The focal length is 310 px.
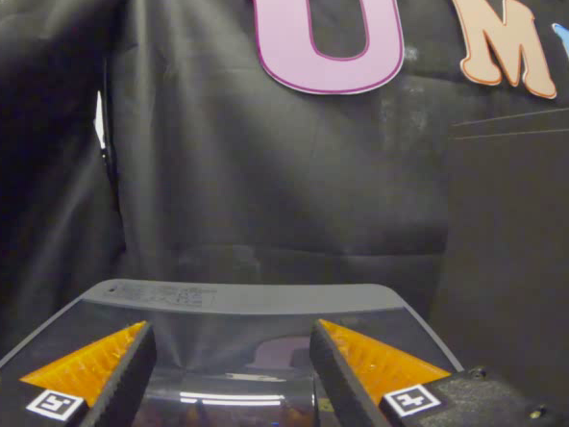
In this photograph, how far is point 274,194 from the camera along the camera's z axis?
1.762 ft

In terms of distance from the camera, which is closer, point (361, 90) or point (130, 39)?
point (130, 39)

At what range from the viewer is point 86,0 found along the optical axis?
0.27 metres

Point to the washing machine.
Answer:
(233, 296)

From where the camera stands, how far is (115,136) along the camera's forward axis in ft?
1.34

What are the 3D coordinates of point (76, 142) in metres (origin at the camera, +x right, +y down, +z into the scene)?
(-0.299, -0.117, 0.375)

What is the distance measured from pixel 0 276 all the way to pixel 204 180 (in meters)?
0.37

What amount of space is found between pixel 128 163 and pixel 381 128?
0.41 metres

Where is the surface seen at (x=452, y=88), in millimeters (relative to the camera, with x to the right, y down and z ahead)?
(316, -252, 476)

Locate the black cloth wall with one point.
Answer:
(242, 179)

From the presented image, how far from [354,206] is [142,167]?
0.35 meters

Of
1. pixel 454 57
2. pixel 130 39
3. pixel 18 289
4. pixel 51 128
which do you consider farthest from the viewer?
pixel 454 57

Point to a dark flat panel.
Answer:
[564,246]

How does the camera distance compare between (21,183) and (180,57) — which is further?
(180,57)

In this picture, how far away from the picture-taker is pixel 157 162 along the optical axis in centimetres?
43.7

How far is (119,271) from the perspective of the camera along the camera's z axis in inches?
18.10

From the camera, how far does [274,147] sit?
52.1 cm

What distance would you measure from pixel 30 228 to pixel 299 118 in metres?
0.46

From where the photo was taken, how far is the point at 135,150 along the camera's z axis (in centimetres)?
41.2

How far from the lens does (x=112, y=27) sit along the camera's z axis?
1.177ft
